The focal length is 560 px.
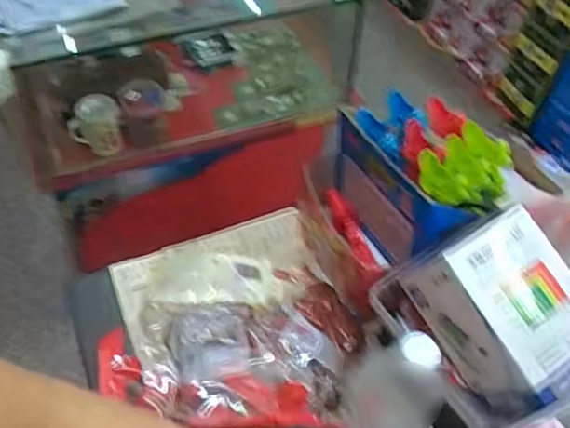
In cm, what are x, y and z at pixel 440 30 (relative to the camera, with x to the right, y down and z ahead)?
(61.2, -72.6, 219.9)

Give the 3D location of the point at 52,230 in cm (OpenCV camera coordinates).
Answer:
(-70.7, 5.0, 169.4)

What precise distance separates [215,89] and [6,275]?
0.92 metres

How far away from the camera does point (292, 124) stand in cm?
117.9

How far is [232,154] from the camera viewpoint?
1176 millimetres

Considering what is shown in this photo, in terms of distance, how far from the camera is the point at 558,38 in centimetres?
172.3

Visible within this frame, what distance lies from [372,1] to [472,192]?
52.9 centimetres

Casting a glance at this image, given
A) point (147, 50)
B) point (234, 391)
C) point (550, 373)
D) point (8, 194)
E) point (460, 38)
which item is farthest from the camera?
point (460, 38)

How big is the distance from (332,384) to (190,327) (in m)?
0.17

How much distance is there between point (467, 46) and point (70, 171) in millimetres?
1724

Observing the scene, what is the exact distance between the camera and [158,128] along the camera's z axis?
43.50 inches

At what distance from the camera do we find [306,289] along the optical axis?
2.231 feet

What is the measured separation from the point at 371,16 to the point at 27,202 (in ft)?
3.91

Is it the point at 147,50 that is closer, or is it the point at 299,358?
the point at 299,358

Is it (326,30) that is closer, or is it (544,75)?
(326,30)

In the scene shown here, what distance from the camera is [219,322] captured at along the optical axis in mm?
623

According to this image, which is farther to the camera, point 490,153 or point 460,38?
point 460,38

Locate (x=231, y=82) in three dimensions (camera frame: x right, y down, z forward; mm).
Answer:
(-125, -307, 1299)

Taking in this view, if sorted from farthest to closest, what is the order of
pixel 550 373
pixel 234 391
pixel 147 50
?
1. pixel 147 50
2. pixel 234 391
3. pixel 550 373

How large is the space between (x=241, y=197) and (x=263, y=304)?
1.879 feet

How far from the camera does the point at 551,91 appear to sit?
5.973 feet

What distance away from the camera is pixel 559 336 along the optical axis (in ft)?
1.61

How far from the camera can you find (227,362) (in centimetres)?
59.8
